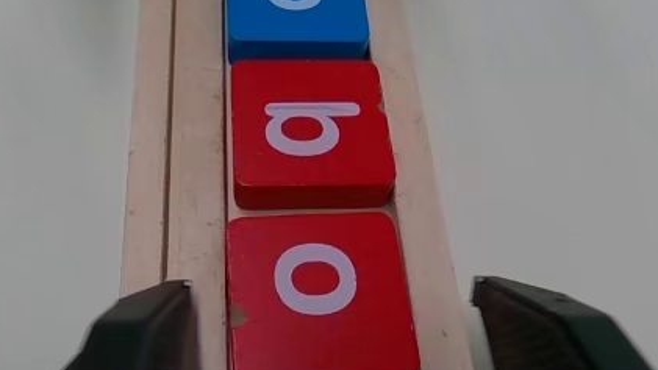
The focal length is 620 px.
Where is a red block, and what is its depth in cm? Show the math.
Pixel: (321, 316)
Opposite edges: (230, 309), (408, 298)
Span in the image = sqrt((408 - 230)**2 + (309 - 298)**2) = 178 px
Actual span ~ 3.1 cm
Distance from the camera = focal length * actual span / span in the image = 620 * 3.1 / 178 = 10.8 cm
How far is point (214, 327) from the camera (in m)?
0.111
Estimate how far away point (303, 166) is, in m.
0.117
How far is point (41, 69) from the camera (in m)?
0.138
